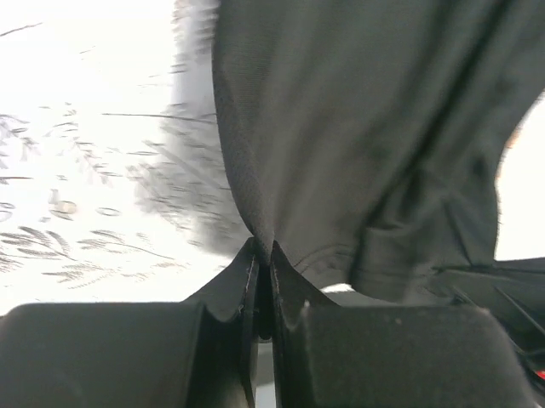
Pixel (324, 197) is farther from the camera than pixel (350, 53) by 4.2 centimetres.
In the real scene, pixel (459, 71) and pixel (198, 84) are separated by 14.4 centimetres, point to point.
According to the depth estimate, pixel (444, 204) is 21.9 centimetres from the camera.
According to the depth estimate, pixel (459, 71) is 18.2 centimetres from the camera.
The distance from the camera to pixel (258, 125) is 15.3 centimetres.
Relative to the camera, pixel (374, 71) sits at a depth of 16.5 centimetres.
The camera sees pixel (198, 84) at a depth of 13.4 centimetres.
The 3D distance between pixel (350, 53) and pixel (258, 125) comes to 5.5 centimetres.
